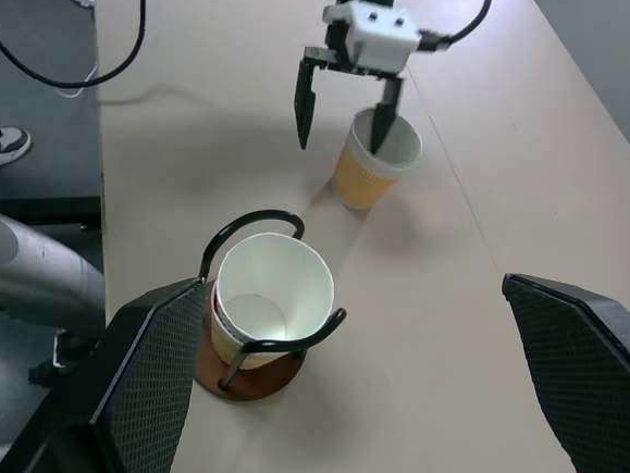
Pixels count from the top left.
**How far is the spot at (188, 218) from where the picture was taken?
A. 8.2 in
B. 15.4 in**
B.

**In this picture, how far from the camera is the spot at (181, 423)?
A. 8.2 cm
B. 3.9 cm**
A.

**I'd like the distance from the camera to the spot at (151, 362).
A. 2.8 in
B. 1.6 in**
A.

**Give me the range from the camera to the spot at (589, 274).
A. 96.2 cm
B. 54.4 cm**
B.

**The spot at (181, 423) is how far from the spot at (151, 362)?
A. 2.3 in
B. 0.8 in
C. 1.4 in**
B.

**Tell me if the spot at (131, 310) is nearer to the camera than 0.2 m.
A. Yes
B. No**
A.

